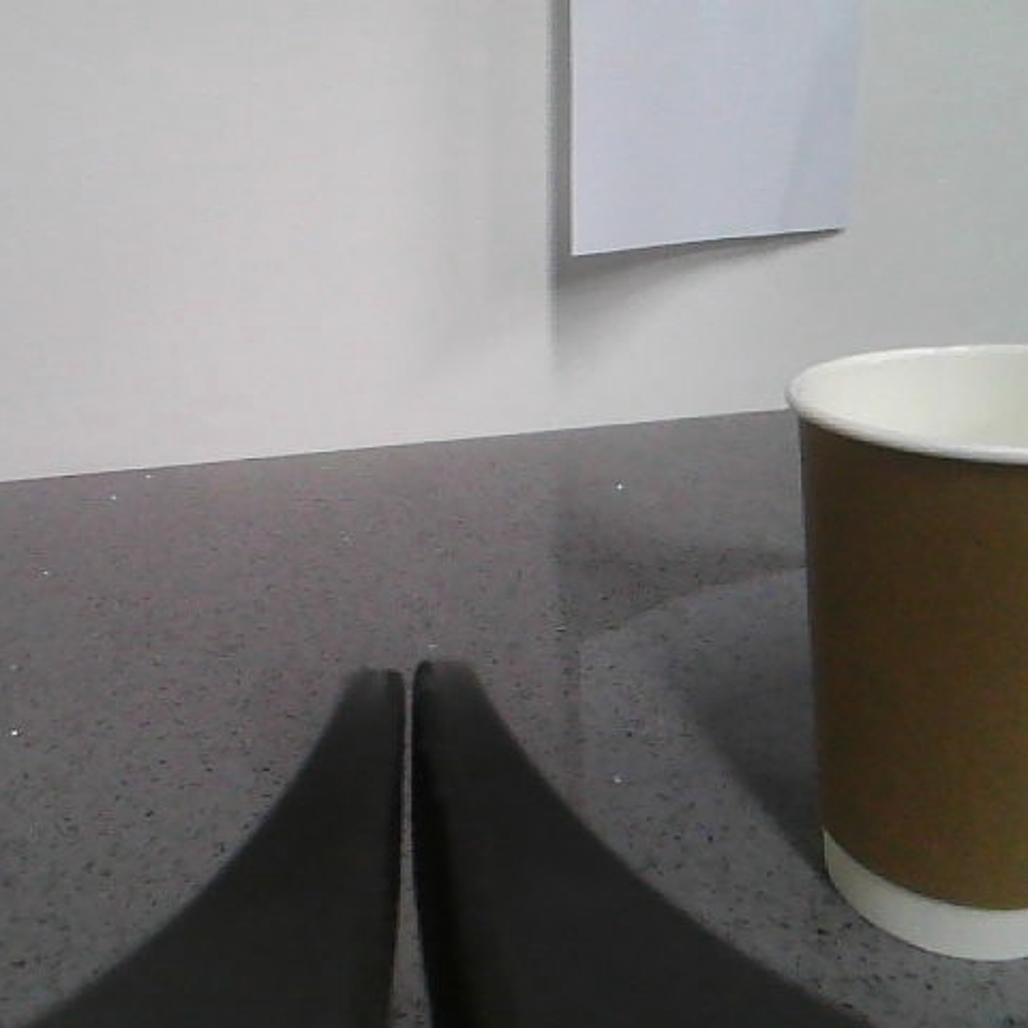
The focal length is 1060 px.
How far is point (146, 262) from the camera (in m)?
0.624
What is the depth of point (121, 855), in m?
0.298
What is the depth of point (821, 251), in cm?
66.2
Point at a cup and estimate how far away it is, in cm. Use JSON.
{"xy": [960, 645], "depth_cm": 22.7}
